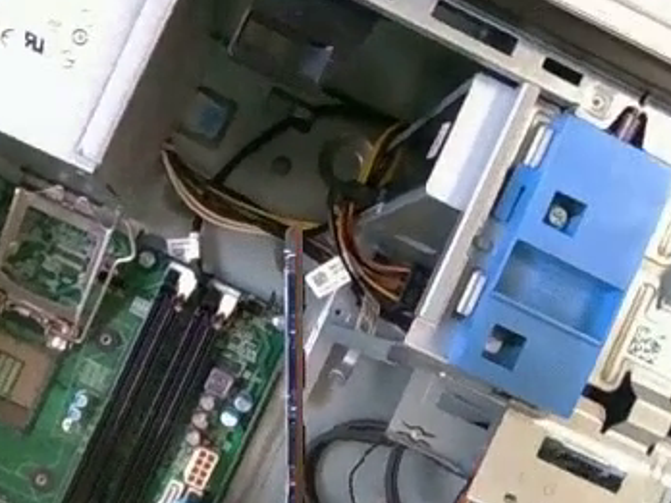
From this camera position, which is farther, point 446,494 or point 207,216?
point 446,494

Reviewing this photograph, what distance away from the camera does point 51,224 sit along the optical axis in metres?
0.353

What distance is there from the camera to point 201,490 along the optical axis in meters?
0.353

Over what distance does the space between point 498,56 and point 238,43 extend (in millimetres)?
77

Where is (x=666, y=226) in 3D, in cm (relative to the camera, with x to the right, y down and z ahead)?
(10.2, -0.7, 25.0)

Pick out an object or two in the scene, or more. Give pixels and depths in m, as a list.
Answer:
- blue drive cage (560, 253): 0.232 m

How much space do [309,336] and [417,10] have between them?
0.610ft

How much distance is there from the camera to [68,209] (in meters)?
0.331

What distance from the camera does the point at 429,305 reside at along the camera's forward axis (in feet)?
0.752

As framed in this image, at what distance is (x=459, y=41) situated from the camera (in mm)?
233

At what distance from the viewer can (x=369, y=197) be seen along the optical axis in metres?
0.316

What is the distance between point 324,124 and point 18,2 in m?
0.191

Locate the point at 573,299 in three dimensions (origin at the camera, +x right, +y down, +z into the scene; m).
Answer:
(0.071, 0.015, 0.238)

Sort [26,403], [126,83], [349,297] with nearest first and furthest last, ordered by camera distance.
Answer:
[126,83] < [26,403] < [349,297]

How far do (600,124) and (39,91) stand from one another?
0.547ft

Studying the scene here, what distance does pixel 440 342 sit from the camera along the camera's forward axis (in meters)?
0.234

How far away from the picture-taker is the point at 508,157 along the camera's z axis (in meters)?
0.238

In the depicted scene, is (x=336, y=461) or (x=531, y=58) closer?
(x=531, y=58)
